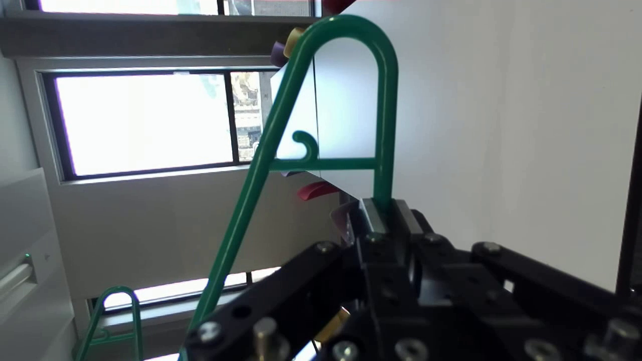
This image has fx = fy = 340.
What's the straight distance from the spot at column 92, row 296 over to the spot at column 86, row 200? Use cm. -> 98.8 cm
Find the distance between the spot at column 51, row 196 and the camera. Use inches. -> 126.7 in
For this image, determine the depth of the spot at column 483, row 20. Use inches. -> 26.5 in
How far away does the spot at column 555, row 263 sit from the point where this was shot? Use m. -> 0.582 m
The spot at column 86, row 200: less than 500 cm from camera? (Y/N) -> Y
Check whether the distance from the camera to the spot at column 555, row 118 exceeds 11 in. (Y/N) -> Y
